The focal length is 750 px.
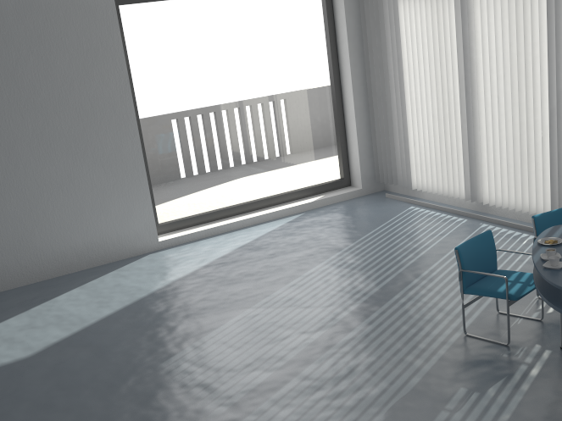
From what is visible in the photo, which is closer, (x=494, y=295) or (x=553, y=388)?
(x=553, y=388)

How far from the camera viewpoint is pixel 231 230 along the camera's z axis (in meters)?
9.54

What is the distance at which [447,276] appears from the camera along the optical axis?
23.0 feet

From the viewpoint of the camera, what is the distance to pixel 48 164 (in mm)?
8341

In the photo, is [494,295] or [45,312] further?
[45,312]

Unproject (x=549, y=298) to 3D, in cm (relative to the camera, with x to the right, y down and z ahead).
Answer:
(157, 51, 432)

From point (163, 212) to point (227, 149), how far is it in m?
1.16

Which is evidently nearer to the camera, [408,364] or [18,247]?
[408,364]

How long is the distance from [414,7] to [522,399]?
5.54m

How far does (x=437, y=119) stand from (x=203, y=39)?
3.02 meters

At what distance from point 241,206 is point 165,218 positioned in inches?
39.9

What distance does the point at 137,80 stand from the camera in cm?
901

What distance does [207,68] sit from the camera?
30.9 ft

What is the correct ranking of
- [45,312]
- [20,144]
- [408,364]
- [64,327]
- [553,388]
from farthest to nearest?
[20,144] > [45,312] > [64,327] > [408,364] > [553,388]

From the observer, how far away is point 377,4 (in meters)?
9.63

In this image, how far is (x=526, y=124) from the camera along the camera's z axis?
7.78m

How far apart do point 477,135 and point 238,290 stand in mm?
3326

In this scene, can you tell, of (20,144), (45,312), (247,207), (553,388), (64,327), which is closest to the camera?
(553,388)

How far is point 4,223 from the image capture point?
8.22m

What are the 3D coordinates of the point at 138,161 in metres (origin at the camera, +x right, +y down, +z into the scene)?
(-1.65, -0.57, 8.83)

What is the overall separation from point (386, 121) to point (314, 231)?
6.51 ft

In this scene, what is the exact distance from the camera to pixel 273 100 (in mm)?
9919

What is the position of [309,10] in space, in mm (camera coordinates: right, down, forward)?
(380, -2611, 9969)
